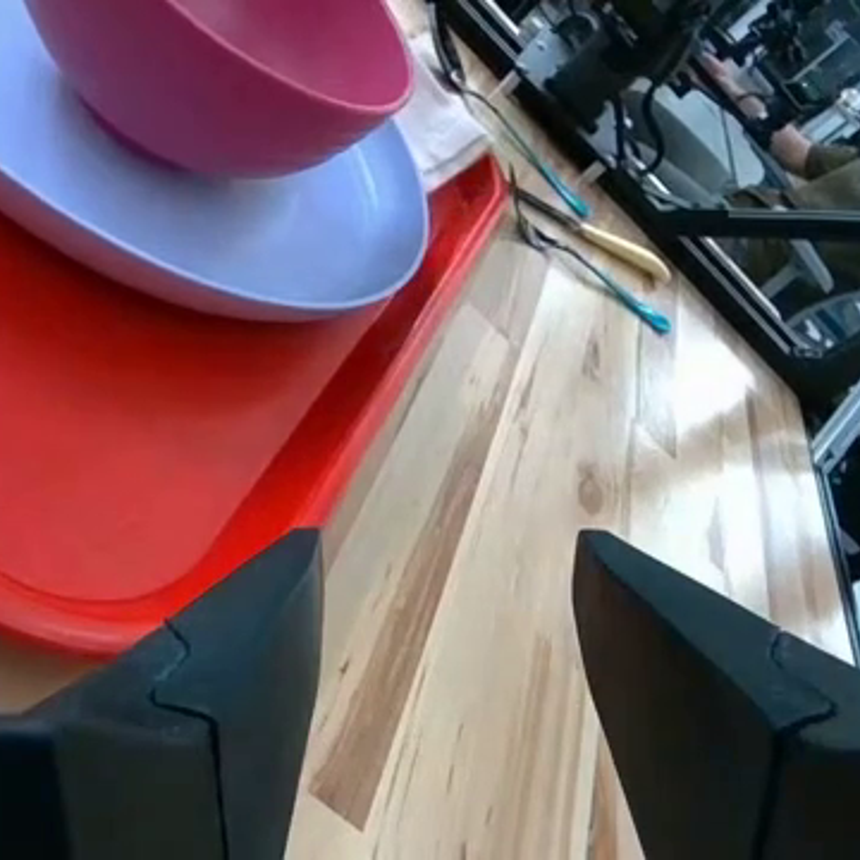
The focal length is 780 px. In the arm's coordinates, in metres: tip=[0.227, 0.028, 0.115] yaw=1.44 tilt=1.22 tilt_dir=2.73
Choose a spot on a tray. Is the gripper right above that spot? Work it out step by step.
Tray: at (68, 440)
Going straight down, the gripper lands at: (116, 810)
Offset right in the picture ≈ -0.042 m
Offset up in the picture ≈ 0.089 m
Picture right, in the arm's axes = (cos(yaw), sin(yaw)) = (cos(1.44), sin(1.44)) = (0.130, 0.991)
Picture up, in the arm's axes = (-sin(yaw), cos(yaw)) = (-0.991, 0.130)
Move = offset right * picture right + offset up * picture up = -0.042 * (0.130, 0.991) + 0.089 * (-0.991, 0.130) = (-0.094, -0.030) m
Goal = tip + move = (0.227, 0.028) + (-0.094, -0.030) = (0.133, -0.002) m
Length of the move = sqrt((-0.094)^2 + (-0.030)^2) = 0.099 m
Lined up (within 0.02 m)? 0.099 >= 0.02, so no
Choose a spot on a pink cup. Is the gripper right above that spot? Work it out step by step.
Pink cup: at (244, 84)
Going straight down, the gripper lands at: (116, 810)
Offset right in the picture ≈ -0.044 m (measured in the arm's xy plane; from this camera angle, the point appears right of the landing spot)
Offset up in the picture ≈ 0.173 m
Picture right, in the arm's axes = (cos(yaw), sin(yaw)) = (cos(1.44), sin(1.44)) = (0.130, 0.991)
Picture up, in the arm's axes = (-sin(yaw), cos(yaw)) = (-0.991, 0.130)
Move = offset right * picture right + offset up * picture up = -0.044 * (0.130, 0.991) + 0.173 * (-0.991, 0.130) = (-0.177, -0.021) m
Goal = tip + move = (0.227, 0.028) + (-0.177, -0.021) = (0.050, 0.007) m
Length of the move = sqrt((-0.177)^2 + (-0.021)^2) = 0.178 m
Lined up (within 0.02 m)? 0.178 >= 0.02, so no
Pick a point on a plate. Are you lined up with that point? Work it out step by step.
Plate: at (297, 247)
Going straight down, the gripper lands at: (116, 810)
Offset right in the picture ≈ 0.011 m
Offset up in the picture ≈ 0.222 m
Picture right, in the arm's axes = (cos(yaw), sin(yaw)) = (cos(1.44), sin(1.44)) = (0.130, 0.991)
Picture up, in the arm's axes = (-sin(yaw), cos(yaw)) = (-0.991, 0.130)
Move = offset right * picture right + offset up * picture up = 0.011 * (0.130, 0.991) + 0.222 * (-0.991, 0.130) = (-0.219, 0.040) m
Goal = tip + move = (0.227, 0.028) + (-0.219, 0.040) = (0.008, 0.068) m
Length of the move = sqrt((-0.219)^2 + 0.040^2) = 0.223 m
Lined up (within 0.02 m)? 0.223 >= 0.02, so no
